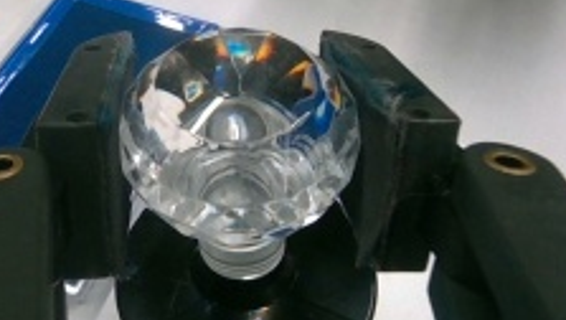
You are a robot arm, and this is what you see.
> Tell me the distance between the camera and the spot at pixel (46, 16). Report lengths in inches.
9.7 in.
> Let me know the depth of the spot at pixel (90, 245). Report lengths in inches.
3.3 in.
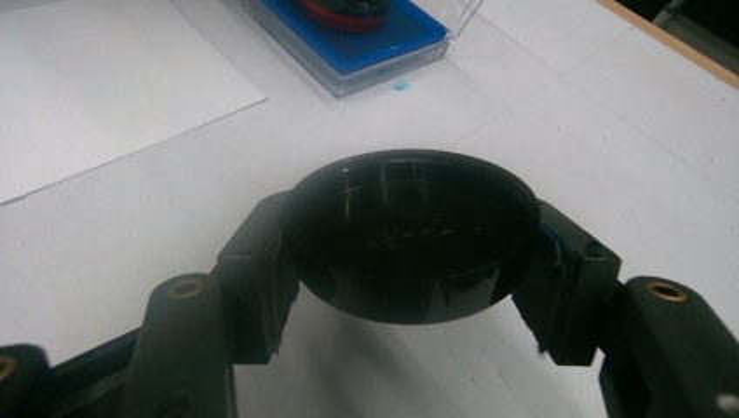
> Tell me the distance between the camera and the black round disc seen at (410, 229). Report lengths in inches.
3.3 in.
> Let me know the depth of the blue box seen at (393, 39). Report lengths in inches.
8.2 in.
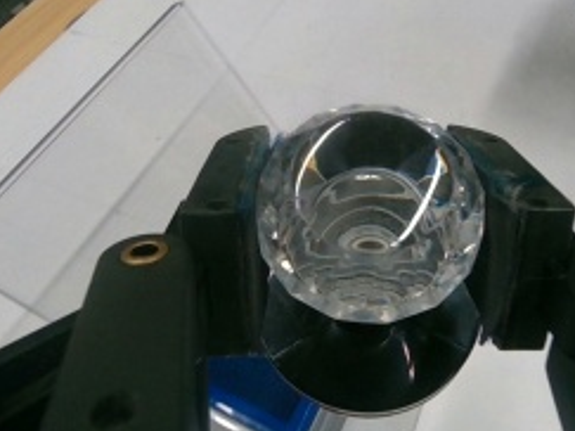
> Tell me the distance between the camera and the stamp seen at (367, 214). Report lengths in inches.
3.8 in.
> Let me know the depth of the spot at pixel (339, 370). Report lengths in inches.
4.0 in.
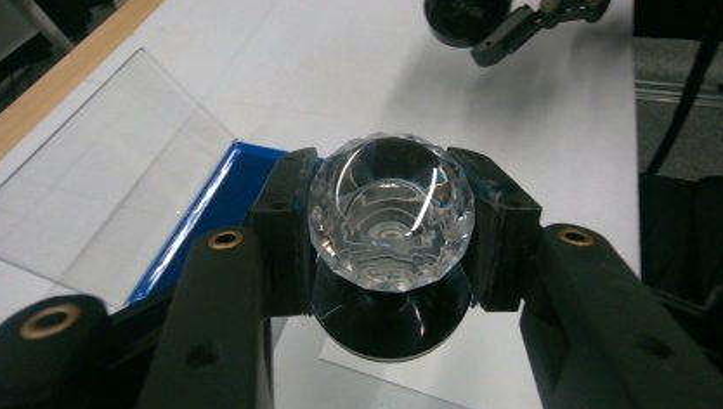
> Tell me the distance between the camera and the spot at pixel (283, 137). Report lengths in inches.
11.8 in.
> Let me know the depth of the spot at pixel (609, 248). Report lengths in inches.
2.9 in.
